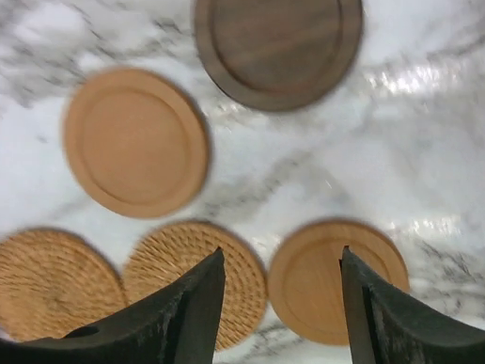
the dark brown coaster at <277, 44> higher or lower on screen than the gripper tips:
higher
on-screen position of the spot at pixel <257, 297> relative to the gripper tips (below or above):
below
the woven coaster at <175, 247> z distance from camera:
9.4 in
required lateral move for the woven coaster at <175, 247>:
left
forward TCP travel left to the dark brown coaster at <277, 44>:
4.4 in
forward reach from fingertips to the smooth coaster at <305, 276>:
1.6 in
